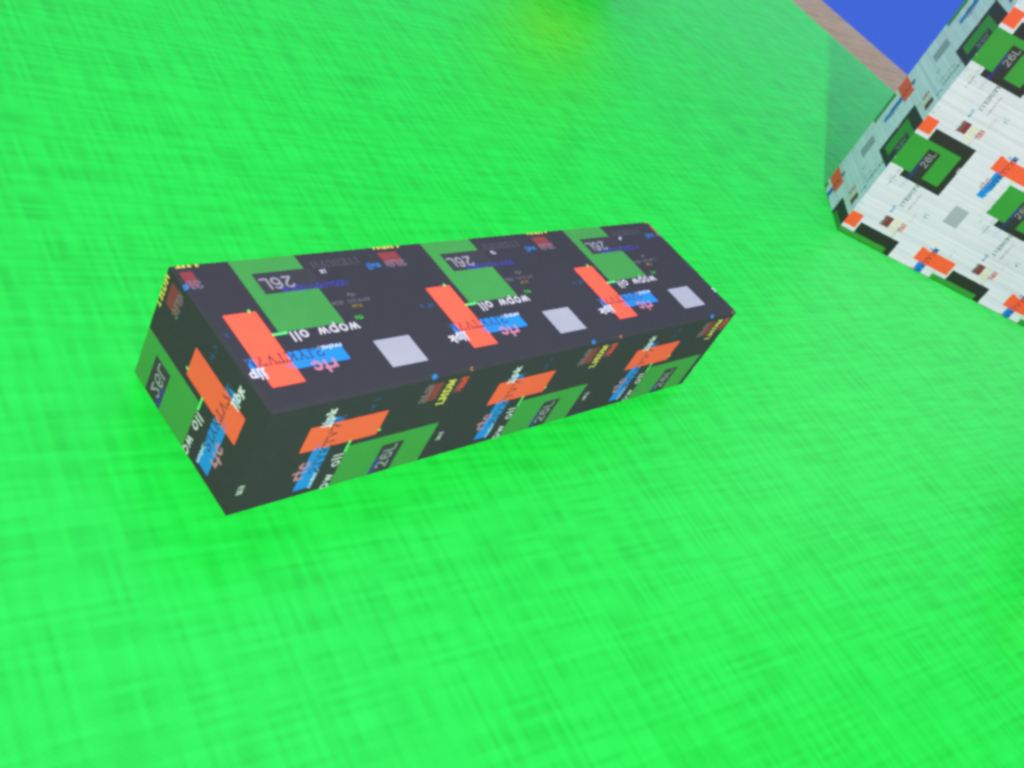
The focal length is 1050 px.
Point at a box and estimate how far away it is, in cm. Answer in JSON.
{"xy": [412, 350], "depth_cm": 26.5}
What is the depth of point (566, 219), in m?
0.437
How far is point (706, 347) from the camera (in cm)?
37.0
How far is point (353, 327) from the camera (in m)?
0.261
